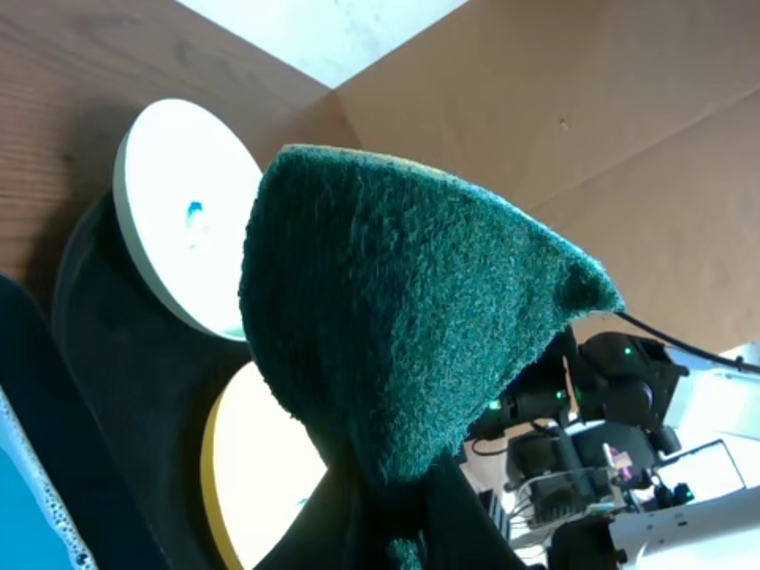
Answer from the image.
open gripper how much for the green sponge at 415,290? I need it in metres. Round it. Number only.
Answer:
0.05
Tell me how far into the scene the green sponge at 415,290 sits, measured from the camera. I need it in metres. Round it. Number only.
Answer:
0.08
